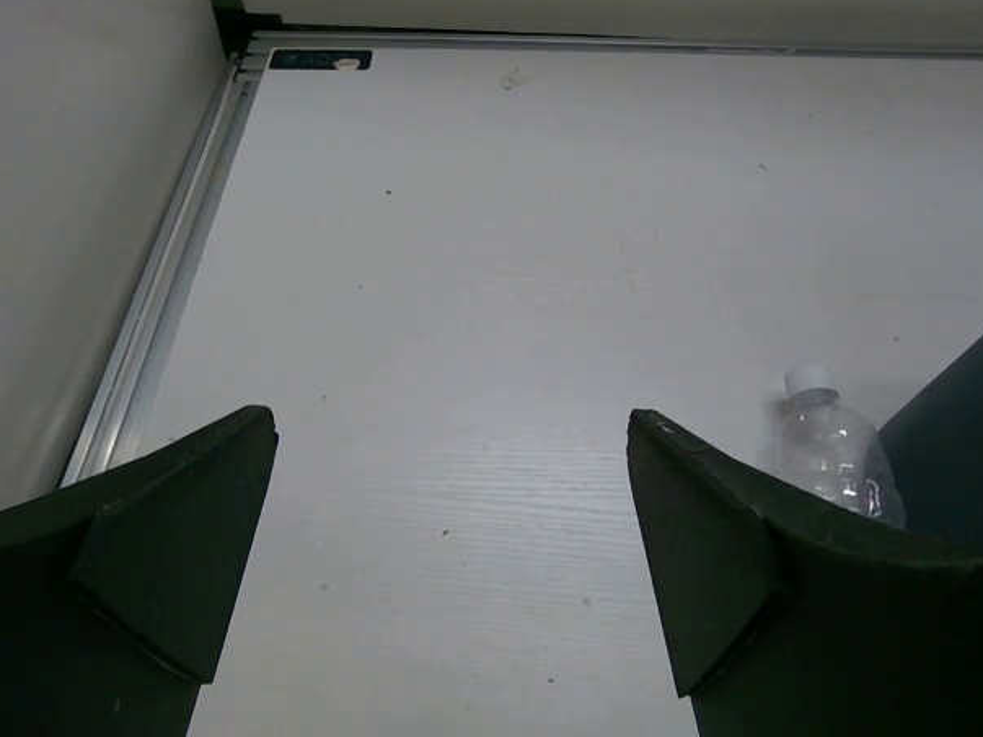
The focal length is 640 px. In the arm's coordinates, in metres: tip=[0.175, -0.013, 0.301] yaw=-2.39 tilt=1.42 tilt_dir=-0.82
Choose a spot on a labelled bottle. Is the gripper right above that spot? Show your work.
Labelled bottle: pixel (832, 455)
Where the gripper would land: (459, 618)
Gap right in the picture ~ 0.239 m
Gap up in the picture ~ 0.093 m
Picture right, in the arm's axes = (cos(yaw), sin(yaw)) = (cos(-2.39), sin(-2.39)) = (-0.731, -0.683)
Picture up, in the arm's axes = (-sin(yaw), cos(yaw)) = (0.683, -0.731)
Move = gap right * picture right + gap up * picture up = 0.239 * (-0.731, -0.683) + 0.093 * (0.683, -0.731) = (-0.111, -0.231) m
Target = tip + move = (0.175, -0.013) + (-0.111, -0.231) = (0.064, -0.244) m
Length of the move = sqrt((-0.111)**2 + (-0.231)**2) = 0.256 m
Lined up (within 0.02 m)? 0.256 >= 0.02, so no
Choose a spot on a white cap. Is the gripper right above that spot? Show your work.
White cap: pixel (811, 377)
Where the gripper would land: (459, 618)
Gap right in the picture ~ 0.239 m
Gap up in the picture ~ 0.150 m
Picture right, in the arm's axes = (cos(yaw), sin(yaw)) = (cos(-2.39), sin(-2.39)) = (-0.731, -0.683)
Picture up, in the arm's axes = (-sin(yaw), cos(yaw)) = (0.683, -0.731)
Move = gap right * picture right + gap up * picture up = 0.239 * (-0.731, -0.683) + 0.150 * (0.683, -0.731) = (-0.072, -0.273) m
Target = tip + move = (0.175, -0.013) + (-0.072, -0.273) = (0.103, -0.286) m
Length of the move = sqrt((-0.072)**2 + (-0.273)**2) = 0.282 m
Lined up (within 0.02 m)? 0.282 >= 0.02, so no
